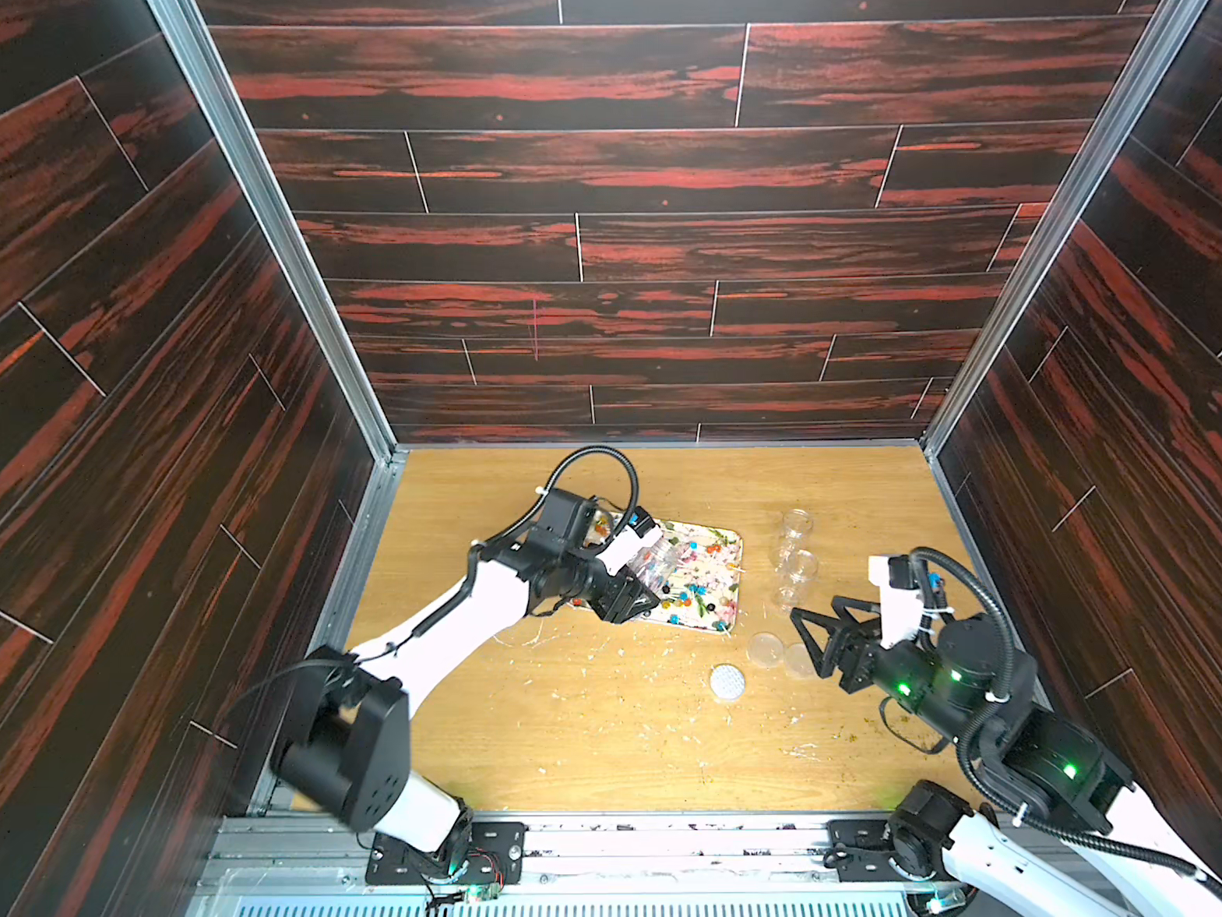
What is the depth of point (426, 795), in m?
0.583
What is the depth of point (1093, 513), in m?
0.819
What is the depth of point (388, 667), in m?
0.462
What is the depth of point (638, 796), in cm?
79.9
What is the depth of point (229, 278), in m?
0.790
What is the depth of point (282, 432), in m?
0.901
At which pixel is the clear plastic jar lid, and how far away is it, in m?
(764, 649), 0.934 m
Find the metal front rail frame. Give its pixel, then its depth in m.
(582, 864), 0.750 m
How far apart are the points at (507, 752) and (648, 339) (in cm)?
71.7
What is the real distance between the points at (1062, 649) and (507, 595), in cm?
86.7
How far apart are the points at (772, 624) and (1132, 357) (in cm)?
61.9
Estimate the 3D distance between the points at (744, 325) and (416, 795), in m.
0.860
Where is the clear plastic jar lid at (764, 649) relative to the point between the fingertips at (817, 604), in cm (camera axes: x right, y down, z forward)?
0.0, 12.1, 26.7
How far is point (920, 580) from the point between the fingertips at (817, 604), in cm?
15.7
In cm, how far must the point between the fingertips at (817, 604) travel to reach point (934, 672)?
18.0
